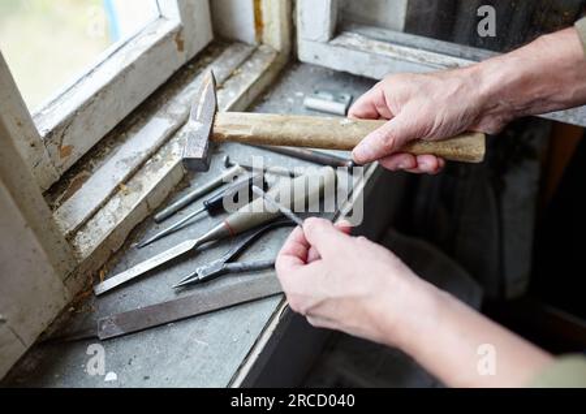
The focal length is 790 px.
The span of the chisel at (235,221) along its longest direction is 26.5 centimetres.
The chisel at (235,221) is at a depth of 77.5 centimetres.
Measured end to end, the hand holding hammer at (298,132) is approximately 27.8 centimetres.
